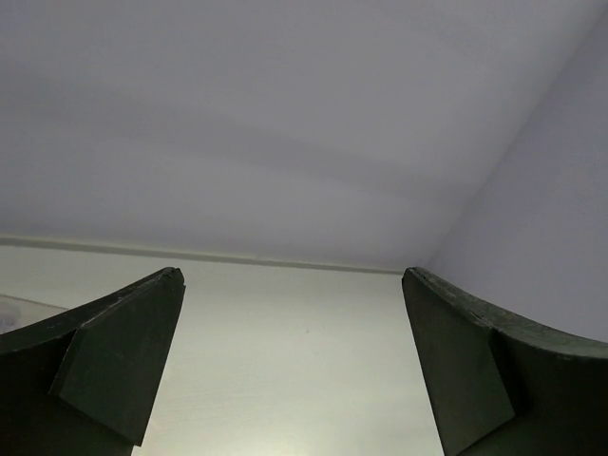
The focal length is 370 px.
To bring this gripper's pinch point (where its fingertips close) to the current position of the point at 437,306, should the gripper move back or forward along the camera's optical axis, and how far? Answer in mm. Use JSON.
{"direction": "back", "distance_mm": 36}

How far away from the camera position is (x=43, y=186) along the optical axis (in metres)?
0.617

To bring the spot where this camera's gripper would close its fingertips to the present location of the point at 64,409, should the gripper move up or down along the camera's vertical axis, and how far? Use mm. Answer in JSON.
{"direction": "down", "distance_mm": 22}

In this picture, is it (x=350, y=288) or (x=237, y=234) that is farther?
(x=350, y=288)

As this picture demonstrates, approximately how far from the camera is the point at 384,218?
3.179ft

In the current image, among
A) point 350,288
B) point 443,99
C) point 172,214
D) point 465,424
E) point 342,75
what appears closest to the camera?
point 465,424

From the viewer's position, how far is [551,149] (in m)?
0.871

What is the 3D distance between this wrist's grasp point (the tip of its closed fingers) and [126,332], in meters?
0.064

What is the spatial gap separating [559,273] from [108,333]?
96.4 cm

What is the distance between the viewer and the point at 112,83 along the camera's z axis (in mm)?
560

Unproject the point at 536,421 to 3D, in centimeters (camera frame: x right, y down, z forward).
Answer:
(4.2, 3.4, 6.7)

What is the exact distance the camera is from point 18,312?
47.8cm

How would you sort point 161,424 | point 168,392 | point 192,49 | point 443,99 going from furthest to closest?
1. point 443,99
2. point 192,49
3. point 168,392
4. point 161,424

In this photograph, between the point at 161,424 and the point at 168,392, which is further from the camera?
the point at 168,392

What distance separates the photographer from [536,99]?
0.898m

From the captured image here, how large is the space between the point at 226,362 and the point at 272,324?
0.129 meters

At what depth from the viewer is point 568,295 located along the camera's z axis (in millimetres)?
809

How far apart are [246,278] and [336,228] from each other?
27.7cm

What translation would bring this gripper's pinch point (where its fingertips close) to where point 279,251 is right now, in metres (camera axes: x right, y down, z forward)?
(-0.060, 0.027, 0.759)

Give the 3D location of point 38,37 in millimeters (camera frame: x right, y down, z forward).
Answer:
(-362, -264, 497)

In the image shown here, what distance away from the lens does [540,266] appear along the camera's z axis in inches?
34.17

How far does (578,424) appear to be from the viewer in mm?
59

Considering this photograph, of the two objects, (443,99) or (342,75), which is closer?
(342,75)

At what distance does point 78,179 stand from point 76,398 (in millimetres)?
657

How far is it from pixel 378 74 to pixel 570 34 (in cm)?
47.5

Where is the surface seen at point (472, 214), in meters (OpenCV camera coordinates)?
(0.464, -0.054, 1.037)

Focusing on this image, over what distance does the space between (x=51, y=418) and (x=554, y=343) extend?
102 mm
